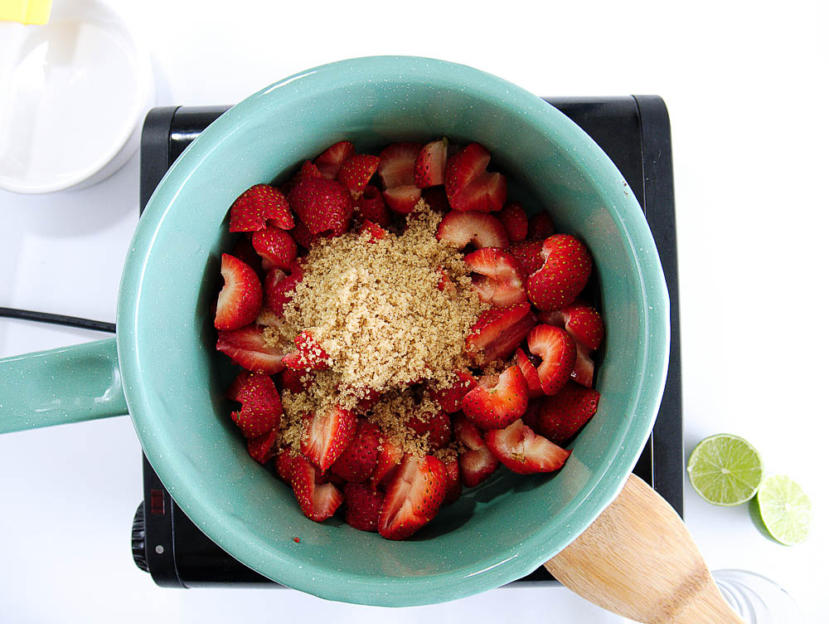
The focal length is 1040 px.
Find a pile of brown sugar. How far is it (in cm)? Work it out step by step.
Position in the image: (382, 324)
Edge pixels: (298, 446), (432, 212)
Apparent span = √((432 − 298)² + (446 − 212)²) = 270 px
Physical span ≈ 12.4 cm
Depth = focal length × physical span ÷ apparent span = 1040 × 12.4 ÷ 270 = 47.8 cm
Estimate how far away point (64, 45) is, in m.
0.605
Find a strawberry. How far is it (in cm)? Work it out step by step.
Position in the image: (525, 450)
Edge pixels: (484, 436), (564, 462)
Apparent span = √((564 − 484)² + (462 − 436)²) = 84 px
Physical span ≈ 3.8 cm
Depth = focal length × physical span ÷ apparent span = 1040 × 3.8 ÷ 84 = 47.0 cm
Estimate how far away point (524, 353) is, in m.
0.478
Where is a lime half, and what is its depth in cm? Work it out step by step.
Position in the image: (725, 470)
Edge pixels: (690, 455), (759, 483)
Apparent span = √((759 − 690)² + (483 − 455)²) = 74 px
Physical span ≈ 4.1 cm
Depth = focal length × physical span ÷ apparent span = 1040 × 4.1 ÷ 74 = 57.6 cm
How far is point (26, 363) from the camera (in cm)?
45.5
